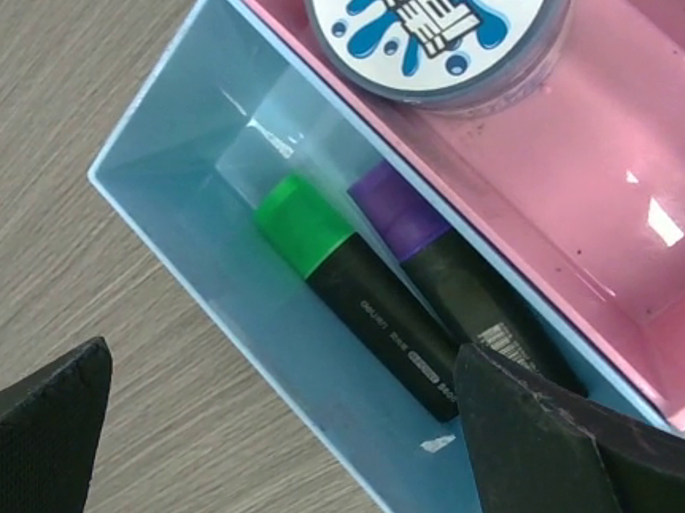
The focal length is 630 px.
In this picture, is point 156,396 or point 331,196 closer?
point 331,196

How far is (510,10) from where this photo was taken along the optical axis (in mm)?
148

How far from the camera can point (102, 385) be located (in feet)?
0.45

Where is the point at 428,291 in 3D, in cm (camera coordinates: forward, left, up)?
(21.7, -2.9, -1.2)

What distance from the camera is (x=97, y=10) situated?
0.27m

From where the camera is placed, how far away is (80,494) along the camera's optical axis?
0.403ft

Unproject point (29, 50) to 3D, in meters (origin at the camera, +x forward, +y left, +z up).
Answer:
(0.282, 0.145, 0.096)

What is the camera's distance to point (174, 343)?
0.28 meters

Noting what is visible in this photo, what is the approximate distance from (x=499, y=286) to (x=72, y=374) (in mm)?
138

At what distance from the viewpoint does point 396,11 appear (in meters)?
0.16

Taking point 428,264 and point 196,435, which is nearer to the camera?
point 428,264

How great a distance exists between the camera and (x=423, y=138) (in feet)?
0.61

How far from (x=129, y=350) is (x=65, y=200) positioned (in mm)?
76

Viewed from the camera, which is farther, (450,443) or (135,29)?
(135,29)

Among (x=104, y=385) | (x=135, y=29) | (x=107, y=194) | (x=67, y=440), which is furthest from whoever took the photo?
(x=135, y=29)

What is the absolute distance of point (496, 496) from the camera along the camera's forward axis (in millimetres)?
123

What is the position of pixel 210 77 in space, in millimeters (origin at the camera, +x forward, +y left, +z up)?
(198, 42, 57)

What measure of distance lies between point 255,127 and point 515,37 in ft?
0.41

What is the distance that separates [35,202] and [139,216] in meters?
0.13

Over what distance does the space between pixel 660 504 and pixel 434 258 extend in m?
0.14

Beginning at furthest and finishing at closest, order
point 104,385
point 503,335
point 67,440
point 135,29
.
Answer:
1. point 135,29
2. point 503,335
3. point 104,385
4. point 67,440

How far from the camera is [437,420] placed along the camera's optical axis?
223mm
